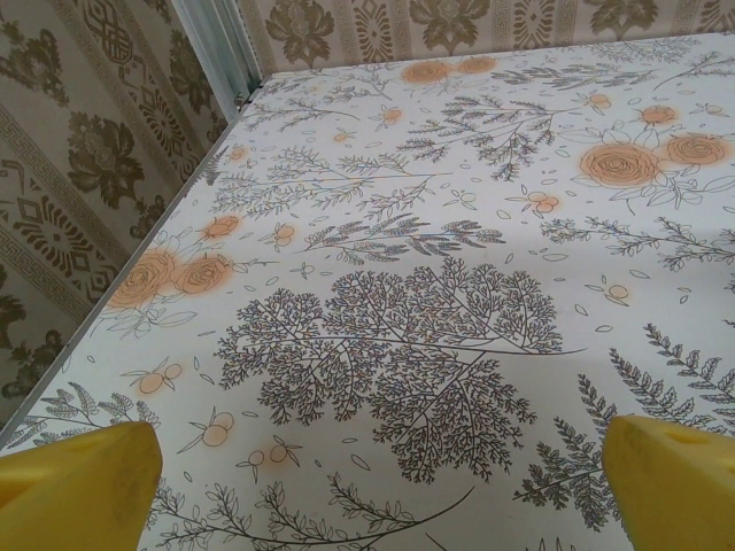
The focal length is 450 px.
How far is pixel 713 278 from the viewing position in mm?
191

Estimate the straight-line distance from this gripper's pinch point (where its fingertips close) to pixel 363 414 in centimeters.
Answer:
8.9

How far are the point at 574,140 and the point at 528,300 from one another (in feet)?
0.42

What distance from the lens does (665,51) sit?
0.32m

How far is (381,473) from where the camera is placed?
0.537ft

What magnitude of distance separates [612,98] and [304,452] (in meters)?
0.29

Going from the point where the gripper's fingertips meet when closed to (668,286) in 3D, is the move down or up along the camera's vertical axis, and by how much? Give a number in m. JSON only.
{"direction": "up", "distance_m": 0.030}

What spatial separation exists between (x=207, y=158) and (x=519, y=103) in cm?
23.5

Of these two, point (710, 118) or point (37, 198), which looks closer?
point (710, 118)

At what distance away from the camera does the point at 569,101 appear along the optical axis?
11.78 inches

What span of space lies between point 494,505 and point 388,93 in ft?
0.99

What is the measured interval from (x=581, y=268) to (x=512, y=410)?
0.08 metres

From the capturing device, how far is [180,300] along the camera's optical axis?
0.798 feet

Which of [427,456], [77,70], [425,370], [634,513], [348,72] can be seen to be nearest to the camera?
[634,513]

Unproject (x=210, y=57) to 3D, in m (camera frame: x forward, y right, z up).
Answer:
(0.429, -0.155, 0.211)

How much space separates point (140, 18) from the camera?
35.8cm

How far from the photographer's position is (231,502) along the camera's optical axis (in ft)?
0.55

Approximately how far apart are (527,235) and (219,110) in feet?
1.20

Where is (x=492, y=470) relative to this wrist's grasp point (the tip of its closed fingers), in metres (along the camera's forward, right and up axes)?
(0.063, 0.041, -0.034)

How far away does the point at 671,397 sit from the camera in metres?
0.16

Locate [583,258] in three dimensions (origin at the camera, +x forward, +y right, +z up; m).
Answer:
(0.211, 0.101, 0.008)

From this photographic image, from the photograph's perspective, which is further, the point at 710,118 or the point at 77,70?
the point at 77,70

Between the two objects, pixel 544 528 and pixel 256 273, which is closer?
pixel 544 528

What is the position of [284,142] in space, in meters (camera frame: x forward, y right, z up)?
(0.333, -0.065, 0.099)

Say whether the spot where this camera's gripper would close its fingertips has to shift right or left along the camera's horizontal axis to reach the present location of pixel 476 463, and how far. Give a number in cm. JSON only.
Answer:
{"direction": "right", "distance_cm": 3.6}

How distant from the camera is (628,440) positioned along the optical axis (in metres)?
0.08

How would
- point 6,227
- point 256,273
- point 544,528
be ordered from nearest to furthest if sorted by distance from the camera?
point 544,528 < point 256,273 < point 6,227
